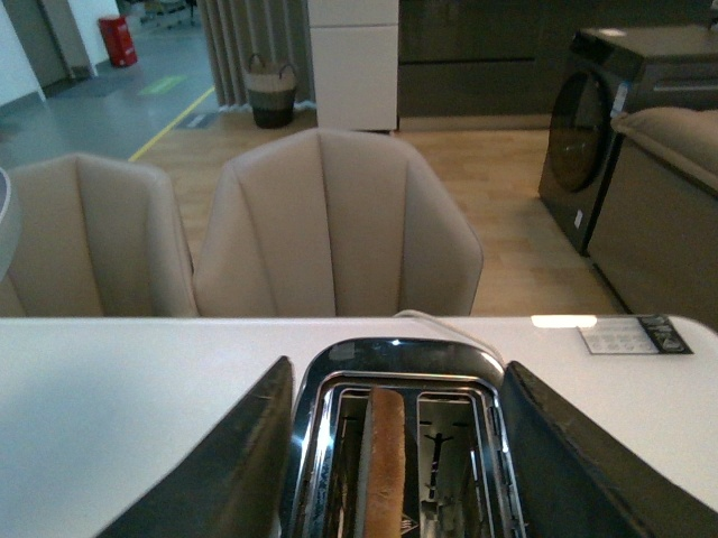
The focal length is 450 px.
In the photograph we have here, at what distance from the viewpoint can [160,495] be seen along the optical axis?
0.202 feet

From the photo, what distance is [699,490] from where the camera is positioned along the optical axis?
1.457 ft

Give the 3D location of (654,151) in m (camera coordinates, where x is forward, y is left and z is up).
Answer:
(1.462, -0.976, 0.404)

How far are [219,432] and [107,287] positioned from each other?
33.08 inches

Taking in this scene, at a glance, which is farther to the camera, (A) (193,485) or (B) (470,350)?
(B) (470,350)

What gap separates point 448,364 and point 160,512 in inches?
10.92

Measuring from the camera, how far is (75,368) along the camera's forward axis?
0.595 metres

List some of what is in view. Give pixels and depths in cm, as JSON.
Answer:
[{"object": "bread", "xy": [386, 472], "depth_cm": 22.6}]

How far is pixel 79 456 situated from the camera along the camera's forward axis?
0.489m

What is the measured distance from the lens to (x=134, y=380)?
0.576 m

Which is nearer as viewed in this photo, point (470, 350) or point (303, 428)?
point (303, 428)

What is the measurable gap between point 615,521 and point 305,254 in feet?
2.521

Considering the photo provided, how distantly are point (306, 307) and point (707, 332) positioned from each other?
628 mm

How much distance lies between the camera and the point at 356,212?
0.809 metres

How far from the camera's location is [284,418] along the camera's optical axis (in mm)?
90

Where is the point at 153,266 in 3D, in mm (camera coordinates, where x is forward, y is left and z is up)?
(708, 328, 12)

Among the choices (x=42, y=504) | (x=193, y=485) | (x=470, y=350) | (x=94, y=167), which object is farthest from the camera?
(x=94, y=167)

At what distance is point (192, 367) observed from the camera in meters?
0.592
